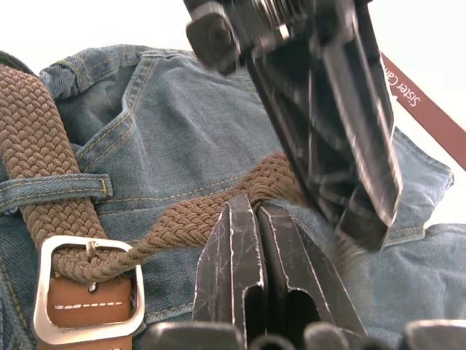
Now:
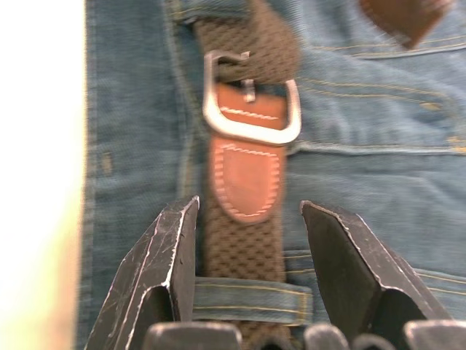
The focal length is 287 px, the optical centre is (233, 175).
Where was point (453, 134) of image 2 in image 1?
hidden
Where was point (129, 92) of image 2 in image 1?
out of view
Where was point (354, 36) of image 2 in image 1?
[206, 177]
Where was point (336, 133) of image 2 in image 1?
[192, 288]
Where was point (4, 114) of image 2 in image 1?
out of view
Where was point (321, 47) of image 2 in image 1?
[172, 197]
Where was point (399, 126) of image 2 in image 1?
hidden
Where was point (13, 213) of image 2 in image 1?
out of view
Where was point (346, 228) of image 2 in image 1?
on the gripper
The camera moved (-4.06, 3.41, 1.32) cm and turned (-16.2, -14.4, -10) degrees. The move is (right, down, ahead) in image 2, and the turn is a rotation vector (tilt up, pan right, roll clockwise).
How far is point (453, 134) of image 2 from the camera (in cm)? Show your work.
Same point in image 1: hidden, so can't triangulate
Depth by eye ≈ 17.0 cm
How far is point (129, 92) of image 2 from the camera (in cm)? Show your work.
Same point in image 1: out of view, so can't triangulate
Depth by eye ≈ 11.9 cm
